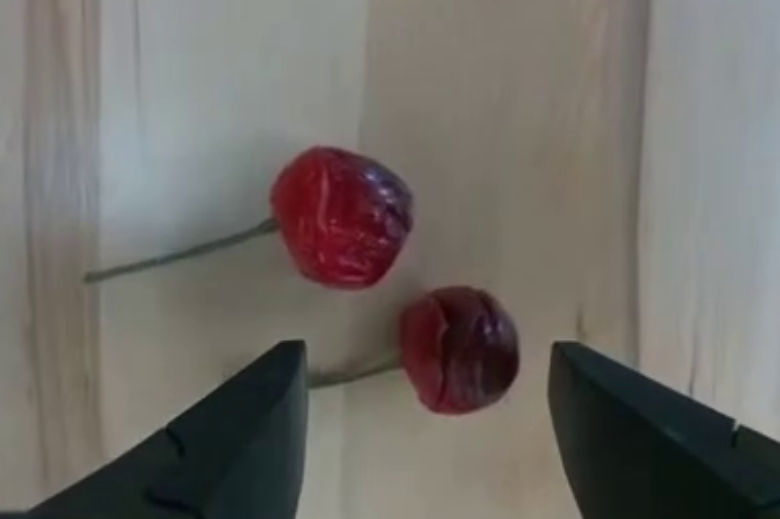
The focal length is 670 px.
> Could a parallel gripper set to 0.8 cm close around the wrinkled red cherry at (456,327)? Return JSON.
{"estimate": false}
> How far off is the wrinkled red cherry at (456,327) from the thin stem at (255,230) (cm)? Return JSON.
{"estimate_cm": 3.9}
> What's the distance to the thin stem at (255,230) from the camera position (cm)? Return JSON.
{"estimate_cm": 11.8}
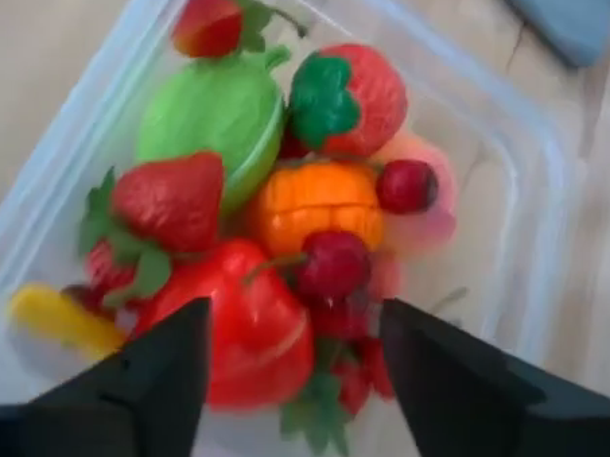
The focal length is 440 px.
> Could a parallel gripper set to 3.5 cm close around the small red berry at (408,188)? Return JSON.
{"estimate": true}
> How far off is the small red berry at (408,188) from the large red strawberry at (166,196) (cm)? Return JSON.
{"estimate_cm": 8.7}
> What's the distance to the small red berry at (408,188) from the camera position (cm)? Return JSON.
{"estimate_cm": 15.7}
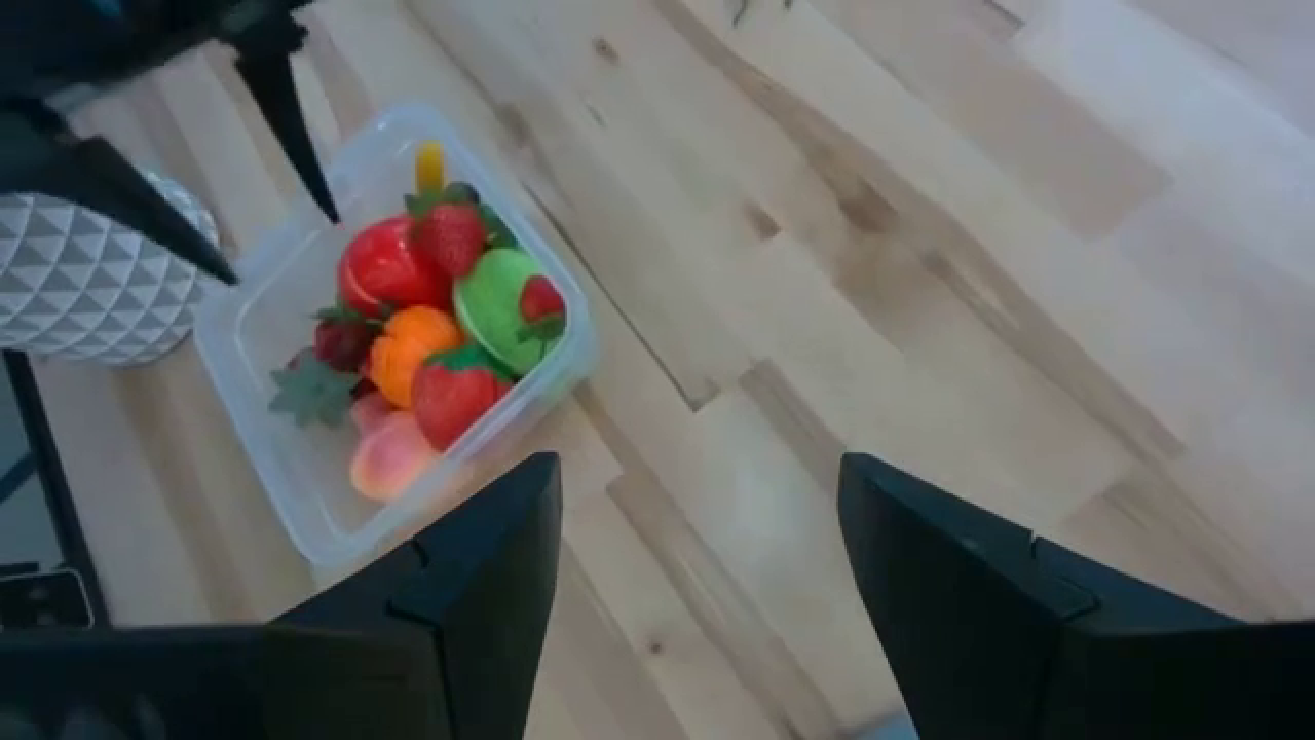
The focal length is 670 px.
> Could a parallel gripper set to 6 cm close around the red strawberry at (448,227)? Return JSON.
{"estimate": true}
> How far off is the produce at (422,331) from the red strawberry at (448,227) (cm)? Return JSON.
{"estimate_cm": 5.0}
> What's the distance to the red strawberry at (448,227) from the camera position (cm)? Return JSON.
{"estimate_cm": 30.8}
